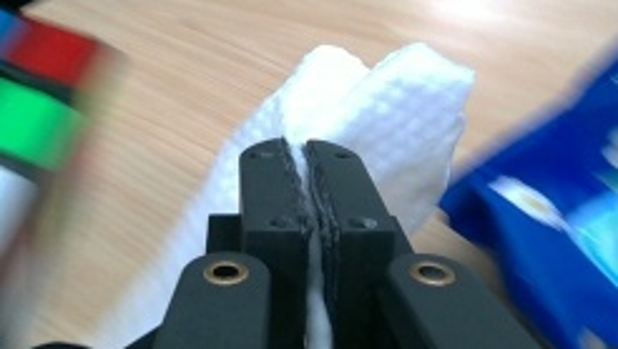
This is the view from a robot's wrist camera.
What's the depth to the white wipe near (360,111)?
Somewhere near 12.8 cm.
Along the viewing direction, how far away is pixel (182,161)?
That's 28.7 cm.
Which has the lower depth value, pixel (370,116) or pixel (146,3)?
Closer: pixel (370,116)
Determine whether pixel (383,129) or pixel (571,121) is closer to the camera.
Pixel (383,129), I think.
